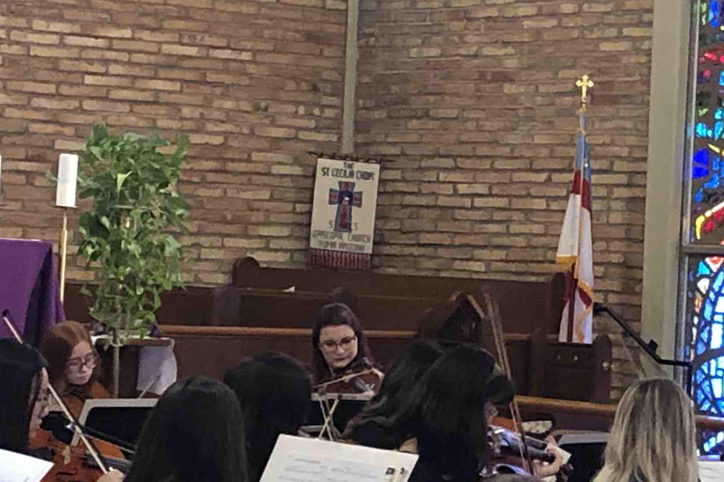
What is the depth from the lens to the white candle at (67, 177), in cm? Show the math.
Opposite edges: (69, 152), (65, 208)
True size across the view ≈ 23.5 cm
Size in the image = √((69 - 65)² + (208 - 152)²) = 56 px
Focal length ≈ 2060 px
Distance from the camera = focal length · true size / size in the image = 2060 · 23.5 / 56 = 864.5 cm
